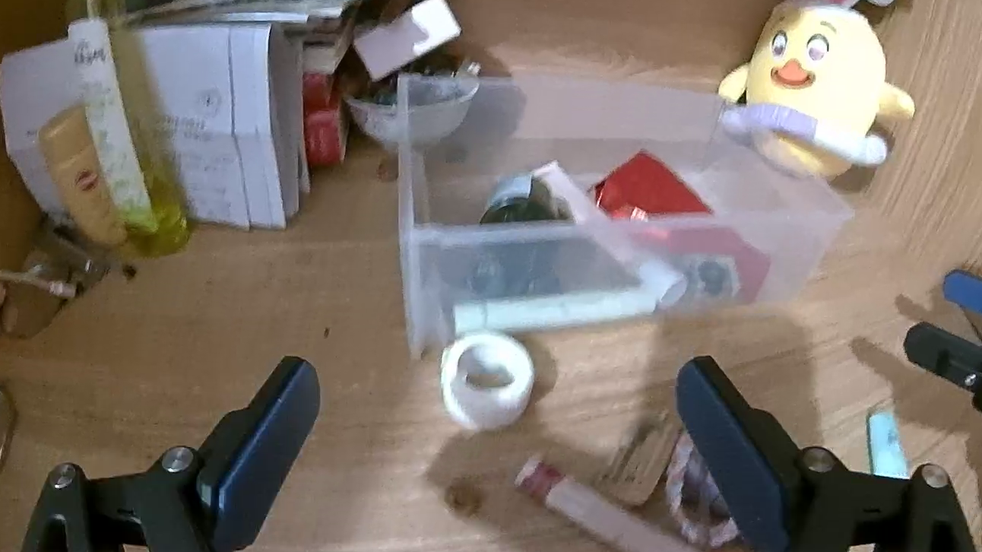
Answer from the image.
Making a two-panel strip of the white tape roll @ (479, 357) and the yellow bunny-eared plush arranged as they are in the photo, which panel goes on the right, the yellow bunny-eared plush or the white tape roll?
The yellow bunny-eared plush
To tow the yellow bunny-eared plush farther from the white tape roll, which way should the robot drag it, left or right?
Right
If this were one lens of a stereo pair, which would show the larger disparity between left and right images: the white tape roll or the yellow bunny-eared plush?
The white tape roll
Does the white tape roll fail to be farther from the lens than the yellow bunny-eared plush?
Yes
